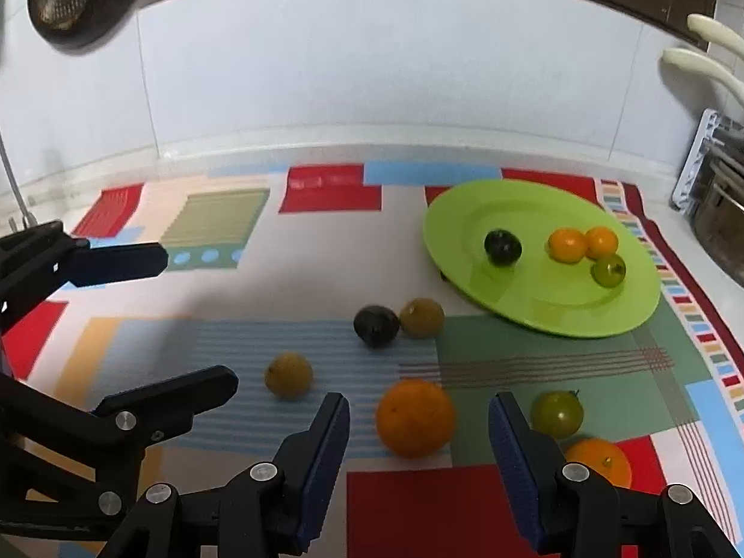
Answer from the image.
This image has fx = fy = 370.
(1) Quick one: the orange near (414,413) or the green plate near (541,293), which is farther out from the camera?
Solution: green plate
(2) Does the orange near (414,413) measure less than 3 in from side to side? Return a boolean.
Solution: True
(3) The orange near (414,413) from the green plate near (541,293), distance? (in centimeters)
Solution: 16.0
